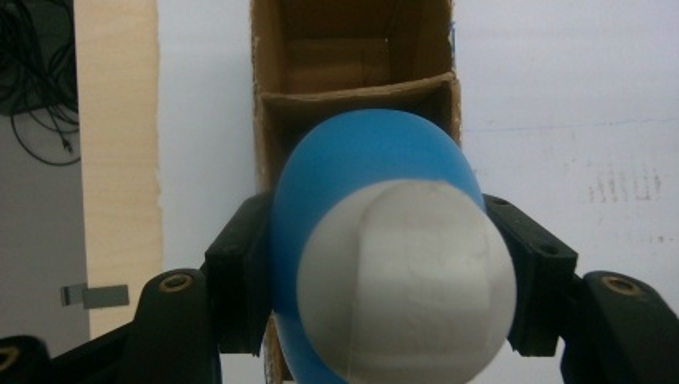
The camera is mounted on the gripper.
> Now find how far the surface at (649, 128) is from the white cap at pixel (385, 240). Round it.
That's roughly 39 cm.
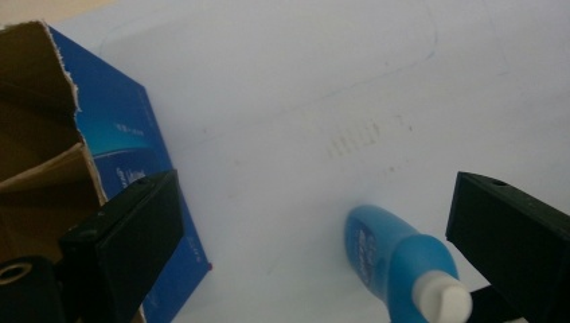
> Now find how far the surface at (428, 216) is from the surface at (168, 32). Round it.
That's roughly 39 cm.
